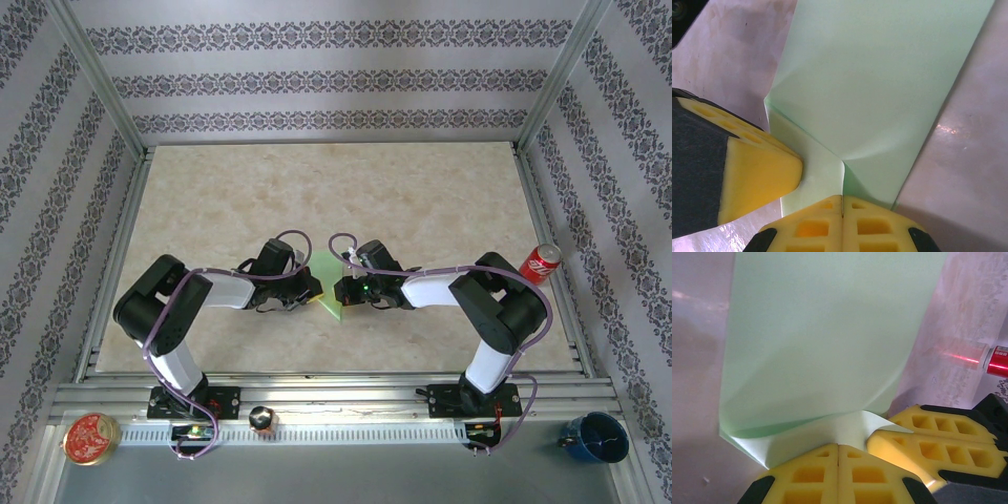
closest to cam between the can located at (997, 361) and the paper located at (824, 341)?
the paper
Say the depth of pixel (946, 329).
17.0 cm
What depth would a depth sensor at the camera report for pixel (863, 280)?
7.4 cm
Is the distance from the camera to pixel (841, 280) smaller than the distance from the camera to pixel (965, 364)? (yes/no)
yes
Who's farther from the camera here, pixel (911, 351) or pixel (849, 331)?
pixel (911, 351)
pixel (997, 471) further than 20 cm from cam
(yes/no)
no
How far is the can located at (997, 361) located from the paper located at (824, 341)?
51.5 cm
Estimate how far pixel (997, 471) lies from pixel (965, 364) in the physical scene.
23.7 cm
